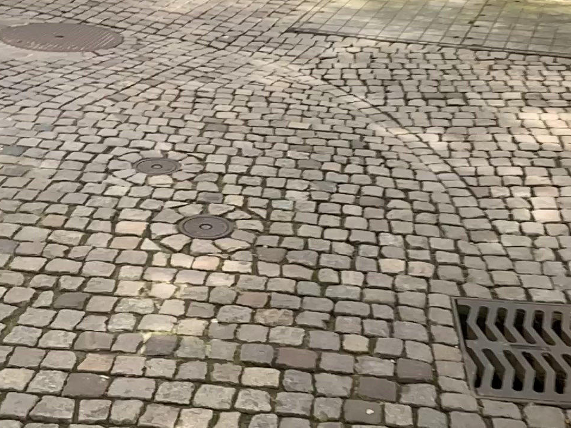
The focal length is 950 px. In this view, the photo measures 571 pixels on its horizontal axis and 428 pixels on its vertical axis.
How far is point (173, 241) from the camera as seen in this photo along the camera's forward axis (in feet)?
10.6

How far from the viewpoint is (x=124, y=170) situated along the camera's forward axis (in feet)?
12.5

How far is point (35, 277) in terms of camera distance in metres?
2.96

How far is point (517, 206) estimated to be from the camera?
12.0ft

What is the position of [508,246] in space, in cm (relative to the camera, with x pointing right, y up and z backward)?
(79, -11, -336)

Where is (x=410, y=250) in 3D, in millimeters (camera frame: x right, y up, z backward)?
(430, -125, -3290)

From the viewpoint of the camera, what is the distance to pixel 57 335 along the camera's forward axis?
266cm

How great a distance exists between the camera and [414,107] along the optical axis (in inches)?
186

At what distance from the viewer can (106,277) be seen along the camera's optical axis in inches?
118

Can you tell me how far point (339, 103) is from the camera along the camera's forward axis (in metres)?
4.73

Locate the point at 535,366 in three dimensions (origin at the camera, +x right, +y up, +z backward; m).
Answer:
(0.70, -0.42, -2.67)

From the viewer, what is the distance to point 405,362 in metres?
2.65
